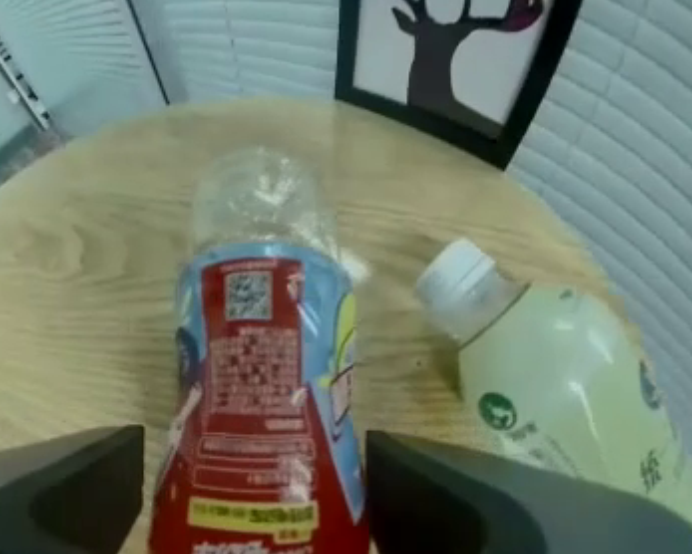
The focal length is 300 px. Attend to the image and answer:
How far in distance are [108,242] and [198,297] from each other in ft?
0.409

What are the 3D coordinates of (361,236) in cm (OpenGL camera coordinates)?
(0.9, 2.3, -17.2)

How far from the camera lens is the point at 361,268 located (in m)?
0.161

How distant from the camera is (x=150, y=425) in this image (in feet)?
0.328

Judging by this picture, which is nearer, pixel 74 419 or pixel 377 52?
pixel 74 419

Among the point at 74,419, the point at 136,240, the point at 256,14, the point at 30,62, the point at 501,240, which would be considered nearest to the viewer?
the point at 74,419

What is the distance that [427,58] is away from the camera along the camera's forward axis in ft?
0.637

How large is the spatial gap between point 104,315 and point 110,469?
102 millimetres

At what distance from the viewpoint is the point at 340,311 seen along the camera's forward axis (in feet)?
0.263

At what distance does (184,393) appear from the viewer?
6.3 centimetres

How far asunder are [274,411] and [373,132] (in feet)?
0.730

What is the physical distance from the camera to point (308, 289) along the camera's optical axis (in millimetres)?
75

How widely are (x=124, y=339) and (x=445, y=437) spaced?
154 millimetres

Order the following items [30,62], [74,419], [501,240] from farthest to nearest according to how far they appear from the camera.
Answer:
[30,62], [501,240], [74,419]

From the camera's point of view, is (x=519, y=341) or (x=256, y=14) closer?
(x=519, y=341)

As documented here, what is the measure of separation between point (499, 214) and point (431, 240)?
61mm

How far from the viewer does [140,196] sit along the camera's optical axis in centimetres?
16.3

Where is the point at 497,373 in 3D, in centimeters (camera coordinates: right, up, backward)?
(5.3, -3.2, -10.1)

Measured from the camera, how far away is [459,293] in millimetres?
114

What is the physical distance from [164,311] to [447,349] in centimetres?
13.8

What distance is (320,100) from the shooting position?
247mm

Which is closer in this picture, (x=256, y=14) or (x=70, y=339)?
(x=70, y=339)

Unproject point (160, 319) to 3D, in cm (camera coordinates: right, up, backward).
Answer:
(-8.8, -2.1, -12.5)
